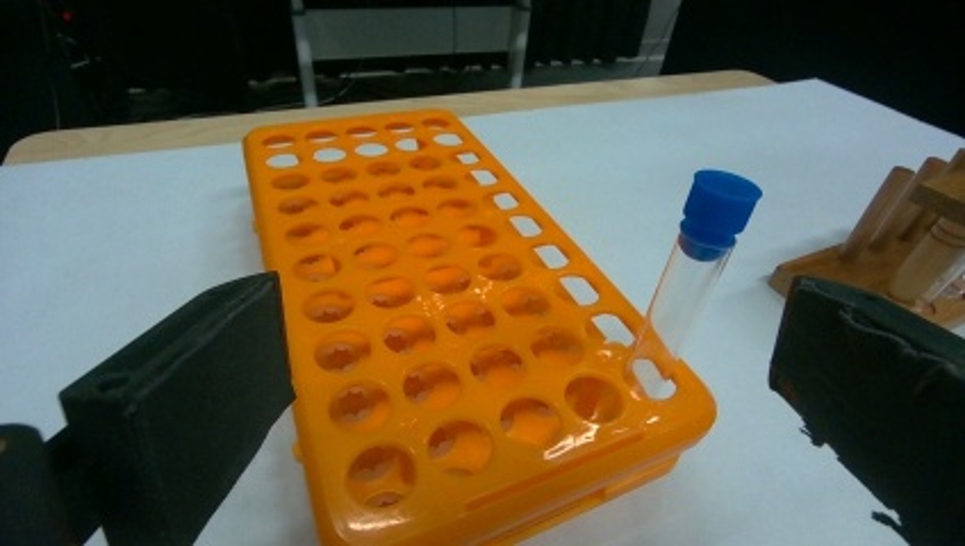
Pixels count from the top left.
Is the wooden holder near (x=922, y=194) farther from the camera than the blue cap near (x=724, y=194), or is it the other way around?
The wooden holder is farther.
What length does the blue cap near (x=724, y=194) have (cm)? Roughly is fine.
2 cm.
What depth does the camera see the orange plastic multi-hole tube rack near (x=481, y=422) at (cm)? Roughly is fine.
15 cm.
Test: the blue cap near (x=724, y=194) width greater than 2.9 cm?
no
